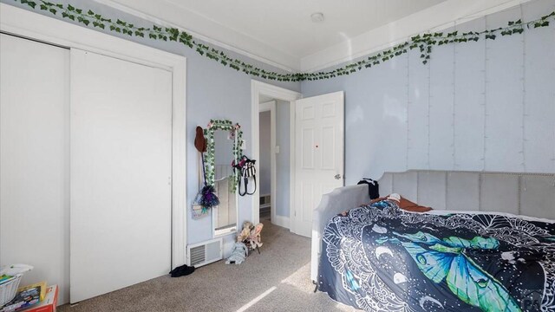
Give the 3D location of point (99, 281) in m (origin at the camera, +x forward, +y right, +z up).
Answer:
(2.08, -1.47, -1.04)

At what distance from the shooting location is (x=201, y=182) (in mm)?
2674

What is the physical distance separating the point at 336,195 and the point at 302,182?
1.37 m

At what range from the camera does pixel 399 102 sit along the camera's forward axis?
2795mm

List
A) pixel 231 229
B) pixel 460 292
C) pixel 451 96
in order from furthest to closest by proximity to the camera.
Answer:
pixel 231 229 > pixel 451 96 > pixel 460 292

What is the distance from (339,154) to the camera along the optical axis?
322 cm

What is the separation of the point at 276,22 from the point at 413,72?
158 centimetres

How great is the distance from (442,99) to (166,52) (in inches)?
108

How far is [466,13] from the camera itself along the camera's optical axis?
2.36 m

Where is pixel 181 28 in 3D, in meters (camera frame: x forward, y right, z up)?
(2.54, -0.97, 1.29)

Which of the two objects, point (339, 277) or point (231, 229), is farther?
point (231, 229)

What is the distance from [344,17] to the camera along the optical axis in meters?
2.69

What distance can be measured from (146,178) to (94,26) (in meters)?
1.33

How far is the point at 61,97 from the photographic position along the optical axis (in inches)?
77.6

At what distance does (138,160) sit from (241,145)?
1131mm

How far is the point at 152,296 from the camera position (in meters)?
2.05

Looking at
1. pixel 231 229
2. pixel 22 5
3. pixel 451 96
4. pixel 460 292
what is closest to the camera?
pixel 460 292

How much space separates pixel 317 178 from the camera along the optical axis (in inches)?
136

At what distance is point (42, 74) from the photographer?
1890mm

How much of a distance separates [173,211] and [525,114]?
3.26 metres

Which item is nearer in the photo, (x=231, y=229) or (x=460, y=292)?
(x=460, y=292)

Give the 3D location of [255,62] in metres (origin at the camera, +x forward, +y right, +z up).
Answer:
(3.23, -0.28, 1.20)

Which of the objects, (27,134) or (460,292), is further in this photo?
(27,134)
